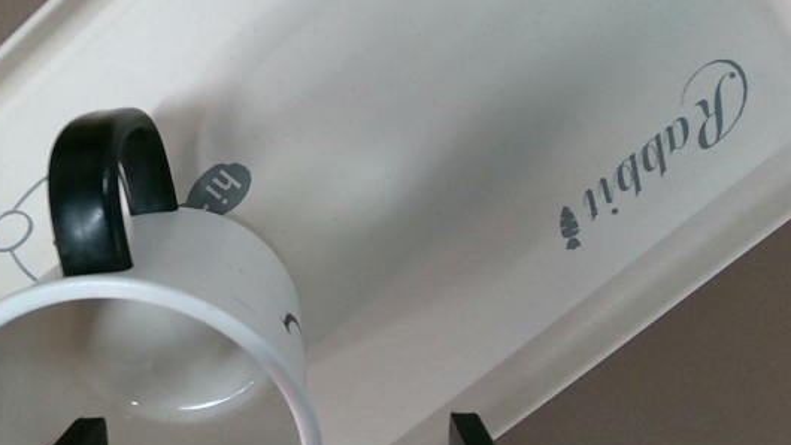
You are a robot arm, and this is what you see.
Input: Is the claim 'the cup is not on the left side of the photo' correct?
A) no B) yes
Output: A
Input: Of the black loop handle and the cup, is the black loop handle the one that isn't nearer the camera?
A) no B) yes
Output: A
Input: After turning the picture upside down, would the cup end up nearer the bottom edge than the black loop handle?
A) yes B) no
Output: B
